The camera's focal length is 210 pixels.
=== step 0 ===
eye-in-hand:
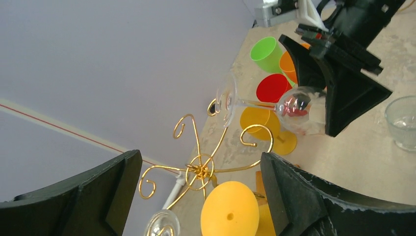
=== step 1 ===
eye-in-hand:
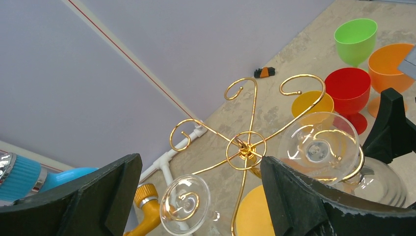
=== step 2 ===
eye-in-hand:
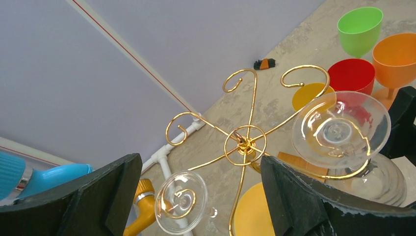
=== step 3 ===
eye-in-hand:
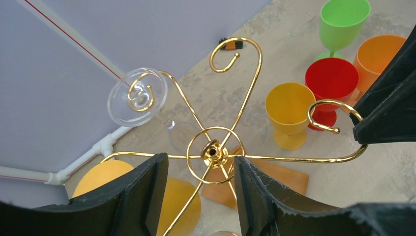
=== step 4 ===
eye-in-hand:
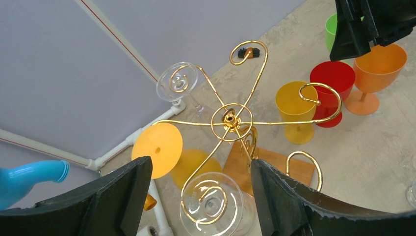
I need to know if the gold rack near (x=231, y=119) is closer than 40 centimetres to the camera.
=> Yes.
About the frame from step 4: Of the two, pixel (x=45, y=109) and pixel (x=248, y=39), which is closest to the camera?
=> Pixel (x=45, y=109).
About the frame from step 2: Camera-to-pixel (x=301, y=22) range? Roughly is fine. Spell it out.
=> Seventy-nine centimetres.
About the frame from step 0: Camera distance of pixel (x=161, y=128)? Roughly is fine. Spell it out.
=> Seventy-six centimetres.
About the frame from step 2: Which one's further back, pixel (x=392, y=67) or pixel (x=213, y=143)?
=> Pixel (x=213, y=143).
